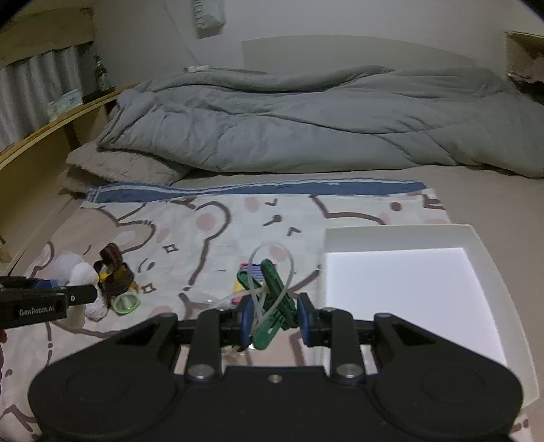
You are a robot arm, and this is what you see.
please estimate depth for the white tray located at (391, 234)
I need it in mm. about 386mm
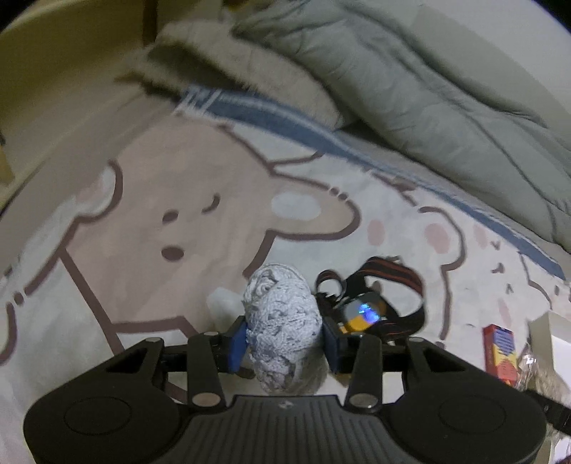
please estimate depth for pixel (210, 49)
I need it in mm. about 350mm
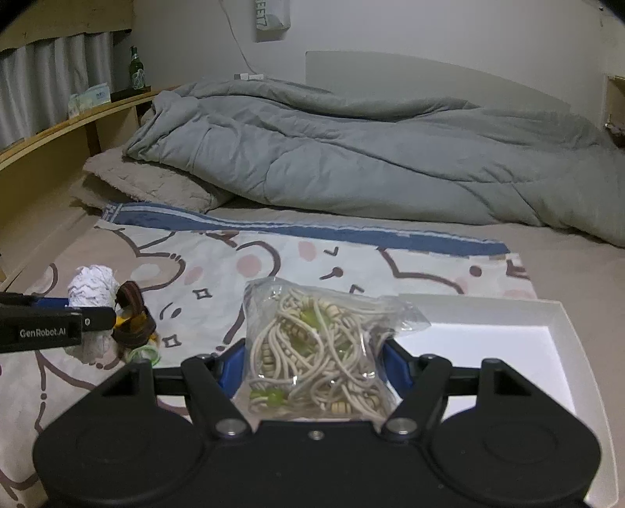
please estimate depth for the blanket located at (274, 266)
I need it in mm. about 476mm
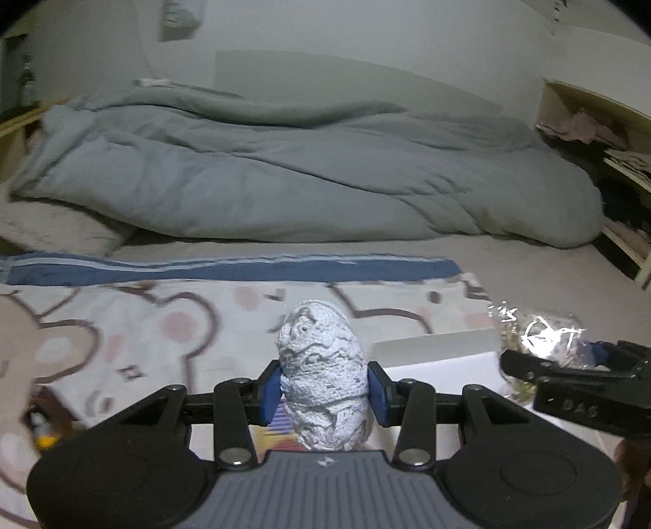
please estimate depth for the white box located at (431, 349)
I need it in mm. about 374mm
